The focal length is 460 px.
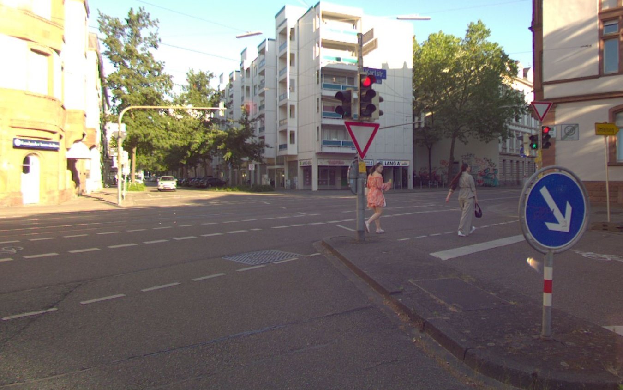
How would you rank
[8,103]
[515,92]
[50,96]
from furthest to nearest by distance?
[515,92] → [50,96] → [8,103]

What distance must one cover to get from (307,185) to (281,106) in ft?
30.1

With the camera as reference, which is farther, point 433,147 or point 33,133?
point 433,147

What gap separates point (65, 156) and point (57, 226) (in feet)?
51.3

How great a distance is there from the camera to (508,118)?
51109 mm

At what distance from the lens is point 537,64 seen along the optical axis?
73.5 feet

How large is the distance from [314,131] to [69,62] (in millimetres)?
23627

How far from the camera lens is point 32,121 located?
22.2 metres

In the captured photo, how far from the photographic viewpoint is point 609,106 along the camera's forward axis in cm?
1882

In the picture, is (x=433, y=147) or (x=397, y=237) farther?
(x=433, y=147)

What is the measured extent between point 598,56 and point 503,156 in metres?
42.1

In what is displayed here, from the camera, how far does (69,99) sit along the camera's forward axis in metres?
27.4

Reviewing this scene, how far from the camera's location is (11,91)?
21.4m

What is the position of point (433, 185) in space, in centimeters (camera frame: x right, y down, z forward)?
(1570, -124, 5807)

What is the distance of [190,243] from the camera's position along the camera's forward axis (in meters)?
9.77

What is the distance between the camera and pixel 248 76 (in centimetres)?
7097

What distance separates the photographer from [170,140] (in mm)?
55297

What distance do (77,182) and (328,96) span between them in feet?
75.4

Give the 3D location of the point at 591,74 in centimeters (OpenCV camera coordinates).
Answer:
(1244, -516, 1926)

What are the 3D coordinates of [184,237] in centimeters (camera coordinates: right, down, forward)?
(-284, 91, 1076)

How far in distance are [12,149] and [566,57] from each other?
2540 centimetres

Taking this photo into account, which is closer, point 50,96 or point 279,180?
point 50,96

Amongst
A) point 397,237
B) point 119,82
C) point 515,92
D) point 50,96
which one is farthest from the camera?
point 515,92
